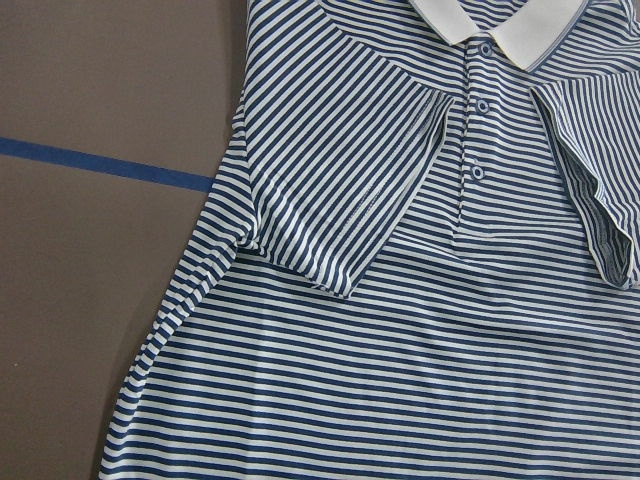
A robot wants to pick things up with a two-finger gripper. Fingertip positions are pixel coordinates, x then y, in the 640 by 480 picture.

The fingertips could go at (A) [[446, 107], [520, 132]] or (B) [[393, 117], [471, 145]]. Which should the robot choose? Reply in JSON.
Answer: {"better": "B", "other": "finger_hits_object"}

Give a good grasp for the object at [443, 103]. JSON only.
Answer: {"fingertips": [[407, 127], [459, 136]]}

